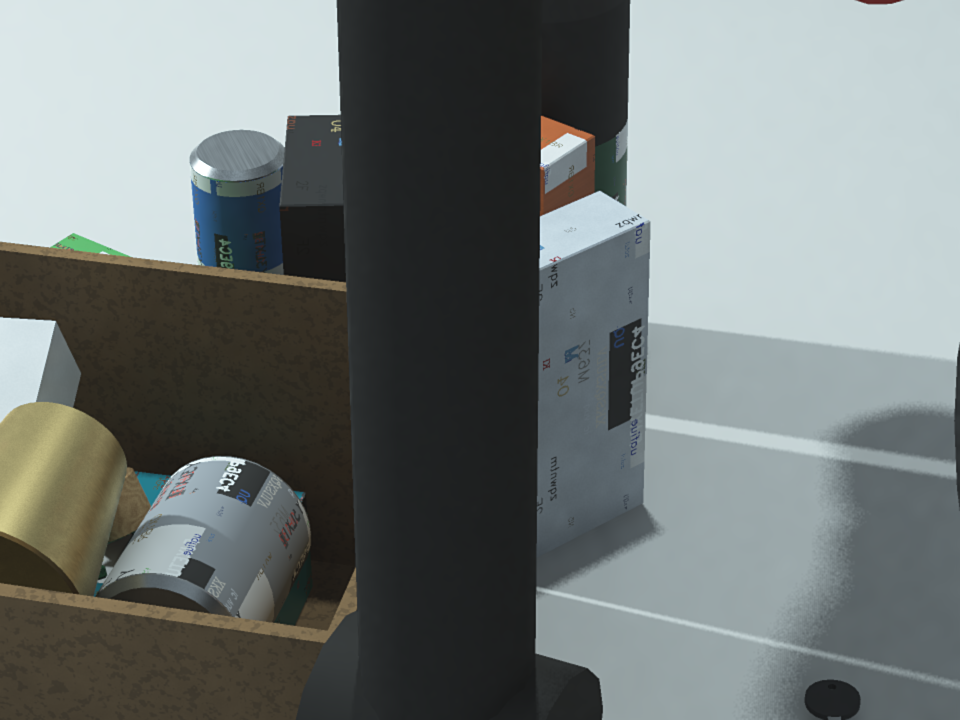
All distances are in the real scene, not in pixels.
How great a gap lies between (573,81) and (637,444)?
7.52 inches

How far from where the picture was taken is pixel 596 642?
136.0 cm

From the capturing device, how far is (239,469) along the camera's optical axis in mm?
1252

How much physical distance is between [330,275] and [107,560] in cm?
18.6

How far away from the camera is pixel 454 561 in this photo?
950 mm

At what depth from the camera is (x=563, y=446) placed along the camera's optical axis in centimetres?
139.0

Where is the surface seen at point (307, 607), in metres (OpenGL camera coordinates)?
(-0.086, -0.124, -1.381)

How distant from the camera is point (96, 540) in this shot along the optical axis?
116.8 cm

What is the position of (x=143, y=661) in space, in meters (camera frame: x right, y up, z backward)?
(-0.138, -0.123, -1.128)

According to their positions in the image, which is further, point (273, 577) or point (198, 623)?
point (273, 577)

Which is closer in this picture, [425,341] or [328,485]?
[425,341]

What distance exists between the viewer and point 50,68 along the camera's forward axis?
186.7cm

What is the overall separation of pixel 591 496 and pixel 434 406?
51.5cm

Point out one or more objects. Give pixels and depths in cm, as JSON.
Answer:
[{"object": "cup", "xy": [56, 497], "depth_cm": 115.6}]

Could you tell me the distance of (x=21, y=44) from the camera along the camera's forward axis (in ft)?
6.222

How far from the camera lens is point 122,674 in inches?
44.67

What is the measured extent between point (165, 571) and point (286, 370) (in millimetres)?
197

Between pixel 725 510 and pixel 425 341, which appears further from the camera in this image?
pixel 725 510
